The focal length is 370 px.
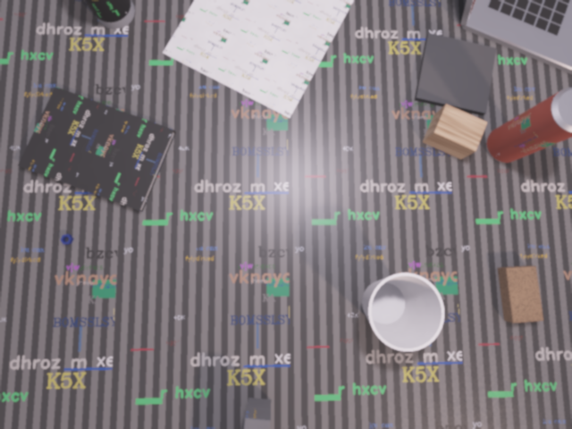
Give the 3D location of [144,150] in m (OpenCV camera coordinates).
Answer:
(-0.196, -0.088, 0.506)

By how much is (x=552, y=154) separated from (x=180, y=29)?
57.9 centimetres

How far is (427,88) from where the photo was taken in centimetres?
53.3

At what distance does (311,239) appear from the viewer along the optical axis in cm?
51.1

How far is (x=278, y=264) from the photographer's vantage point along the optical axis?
505 mm

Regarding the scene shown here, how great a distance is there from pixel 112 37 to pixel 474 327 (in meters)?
0.662

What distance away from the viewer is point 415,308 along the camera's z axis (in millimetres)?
474

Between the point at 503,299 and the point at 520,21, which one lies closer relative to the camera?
the point at 503,299

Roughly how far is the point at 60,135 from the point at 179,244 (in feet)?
0.731

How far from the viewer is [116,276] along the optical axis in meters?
0.496

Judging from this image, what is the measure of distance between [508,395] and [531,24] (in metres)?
0.534

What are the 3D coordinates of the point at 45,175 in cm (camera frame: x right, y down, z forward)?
(-32.8, -5.3, 49.8)

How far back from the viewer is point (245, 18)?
54.7cm

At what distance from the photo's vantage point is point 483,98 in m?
0.534

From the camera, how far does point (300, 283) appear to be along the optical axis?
19.80 inches

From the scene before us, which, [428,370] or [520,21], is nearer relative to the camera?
[428,370]

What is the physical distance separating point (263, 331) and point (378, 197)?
0.244 m

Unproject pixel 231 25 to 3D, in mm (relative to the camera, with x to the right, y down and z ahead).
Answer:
(-80, -281, 545)

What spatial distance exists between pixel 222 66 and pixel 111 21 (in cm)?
16.6

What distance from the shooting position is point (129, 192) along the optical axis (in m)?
0.499
